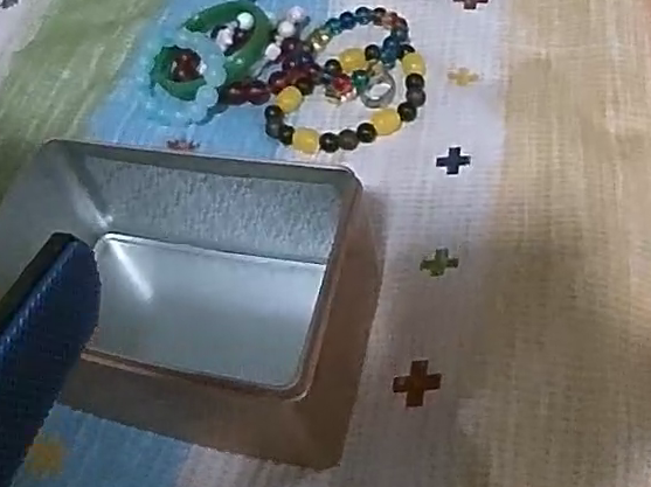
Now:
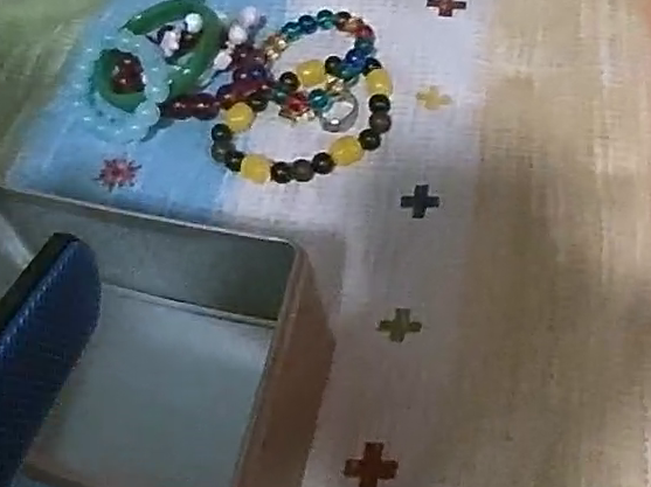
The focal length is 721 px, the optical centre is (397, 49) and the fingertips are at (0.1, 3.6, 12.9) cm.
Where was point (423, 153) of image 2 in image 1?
[455, 122]
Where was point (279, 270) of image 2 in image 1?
[331, 212]
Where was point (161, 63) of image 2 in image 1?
[218, 55]
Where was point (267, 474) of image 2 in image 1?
[322, 393]
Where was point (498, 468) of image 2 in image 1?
[533, 374]
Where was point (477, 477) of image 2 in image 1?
[514, 382]
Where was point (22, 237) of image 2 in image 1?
[93, 196]
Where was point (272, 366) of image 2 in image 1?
[324, 300]
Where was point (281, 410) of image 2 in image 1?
[333, 338]
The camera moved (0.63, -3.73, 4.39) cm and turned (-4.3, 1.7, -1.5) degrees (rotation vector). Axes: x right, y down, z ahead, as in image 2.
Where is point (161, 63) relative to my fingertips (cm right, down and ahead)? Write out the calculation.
Match in image 1: (218, 55)
Lens distortion: small
Corrected for the turn = (218, 55) rotated by (4.3, -1.7, 1.5) degrees = (195, -4)
Disparity in y = -4 - 63 = -67 px
Pixels from centre = -4 - 49 = -53 px
Depth = (focal length * move down - pixels from centre * move ahead) / disparity = (721 * (-3.73) - (-53) * 4.39) / (-67) = (-2689.33 - (-232.67)) / (-67) = -2456.66 / (-67) = 36.7 cm
Right of the camera: about -12.5 cm
Down from the camera: about 0.8 cm
From the fingertips = (right, down, depth) - fingertips = (-12.5, 0.8, 36.7) - (0.1, 3.6, 12.9) = (-12.6, -2.8, 23.8) cm
Would closing now pinch that exact spot? no
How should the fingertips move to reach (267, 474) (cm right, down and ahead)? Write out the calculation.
Match in image 1: (322, 393)
Lens distortion: too large to triangulate
Estimated depth: about 17.9 cm
Right of the camera: about -3.8 cm
Down from the camera: about 12.3 cm
From the fingertips = (right, down, depth) - fingertips = (-3.8, 12.3, 17.9) - (0.1, 3.6, 12.9) = (-3.9, 8.7, 5.0) cm
Would closing now pinch that exact spot? no
